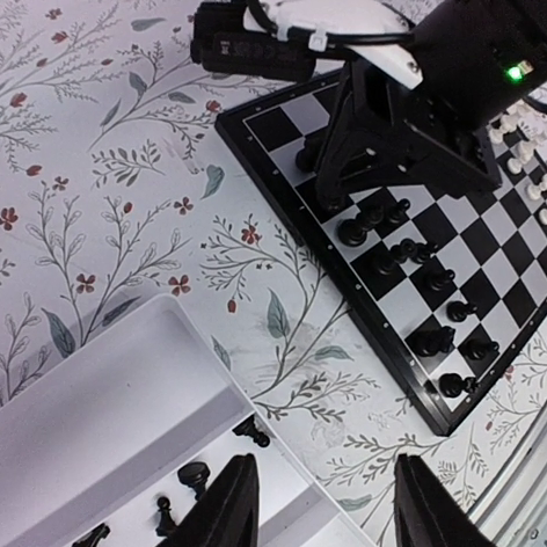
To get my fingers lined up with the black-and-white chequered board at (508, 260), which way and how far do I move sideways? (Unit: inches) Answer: 6.0 inches to the right.
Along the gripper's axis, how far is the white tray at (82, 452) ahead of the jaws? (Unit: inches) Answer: Something like 2.4 inches.
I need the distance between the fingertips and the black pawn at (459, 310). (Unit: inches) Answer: It's 7.9 inches.
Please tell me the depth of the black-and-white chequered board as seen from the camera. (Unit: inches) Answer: Close to 12.2 inches.
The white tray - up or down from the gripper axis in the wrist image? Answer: Shift down, then it points at the white tray.
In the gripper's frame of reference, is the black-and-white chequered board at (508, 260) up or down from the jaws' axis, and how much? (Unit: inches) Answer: It's 1.4 inches down in the gripper's frame.
